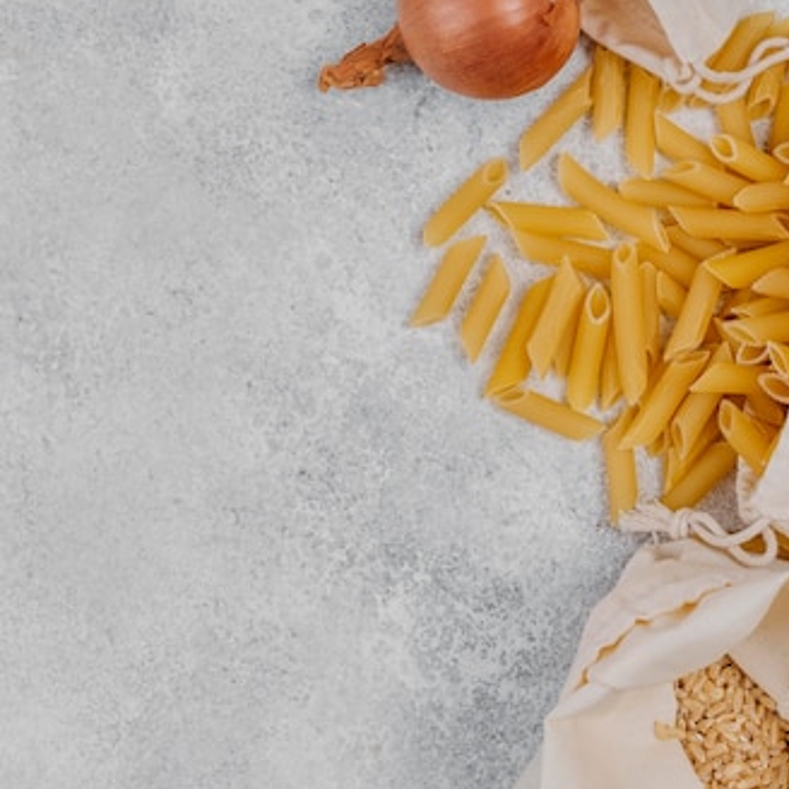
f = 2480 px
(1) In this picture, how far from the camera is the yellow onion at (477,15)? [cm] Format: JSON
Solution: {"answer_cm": 77.9}
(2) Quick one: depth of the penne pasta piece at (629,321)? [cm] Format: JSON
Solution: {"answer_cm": 81.9}
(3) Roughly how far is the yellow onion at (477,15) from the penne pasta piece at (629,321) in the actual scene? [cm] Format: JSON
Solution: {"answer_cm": 11.6}
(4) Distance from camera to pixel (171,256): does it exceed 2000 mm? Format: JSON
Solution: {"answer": false}
